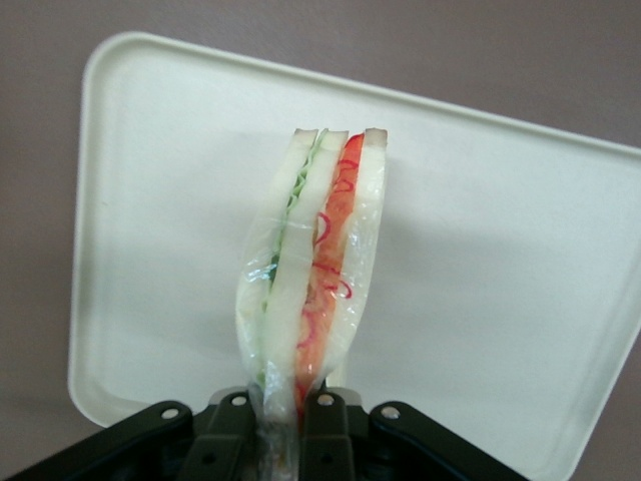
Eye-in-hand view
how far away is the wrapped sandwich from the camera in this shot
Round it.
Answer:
about 0.13 metres
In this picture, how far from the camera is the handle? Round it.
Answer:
I don't see the handle anywhere in the frame.
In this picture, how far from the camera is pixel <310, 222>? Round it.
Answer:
about 0.14 metres
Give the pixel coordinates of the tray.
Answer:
<481, 261>
